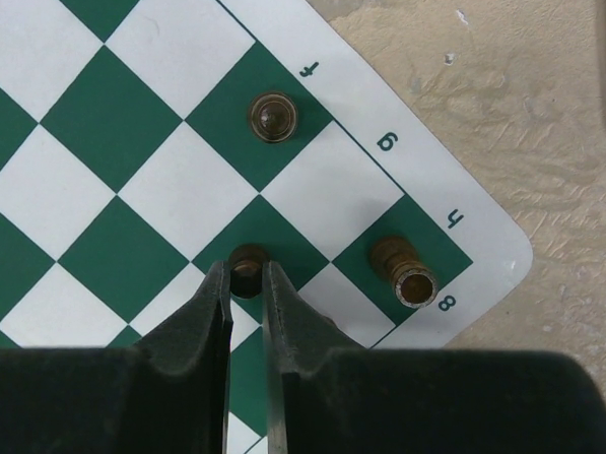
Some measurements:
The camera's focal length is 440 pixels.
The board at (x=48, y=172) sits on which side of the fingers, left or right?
left

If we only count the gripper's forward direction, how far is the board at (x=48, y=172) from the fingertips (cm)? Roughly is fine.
3

